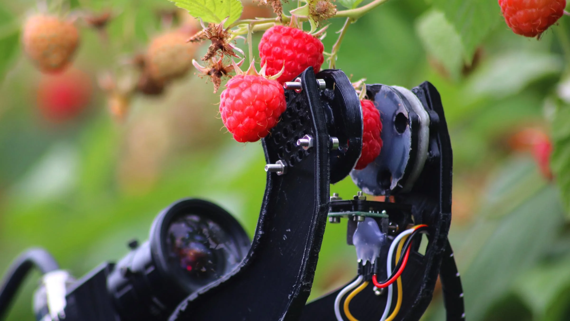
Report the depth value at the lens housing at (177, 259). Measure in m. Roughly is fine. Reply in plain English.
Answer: Estimated at 0.32 m.
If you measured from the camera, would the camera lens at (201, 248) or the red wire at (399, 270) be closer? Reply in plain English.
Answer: I'd say the red wire.
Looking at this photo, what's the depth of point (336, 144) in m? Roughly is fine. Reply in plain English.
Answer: About 0.26 m from the camera.
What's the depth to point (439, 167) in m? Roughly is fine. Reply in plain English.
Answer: Roughly 0.27 m from the viewpoint.
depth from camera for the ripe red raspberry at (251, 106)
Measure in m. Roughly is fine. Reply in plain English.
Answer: That's 0.25 m.
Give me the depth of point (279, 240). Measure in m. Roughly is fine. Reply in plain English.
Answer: It's roughly 0.27 m from the lens.
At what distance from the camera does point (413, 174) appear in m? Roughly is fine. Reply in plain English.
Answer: About 0.27 m.
